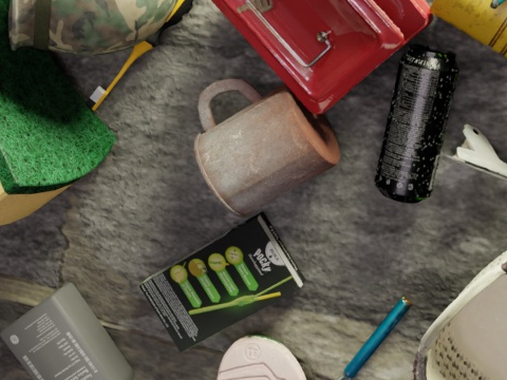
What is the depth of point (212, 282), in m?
0.950
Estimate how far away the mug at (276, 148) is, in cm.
88.6
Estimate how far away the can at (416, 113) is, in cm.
86.2
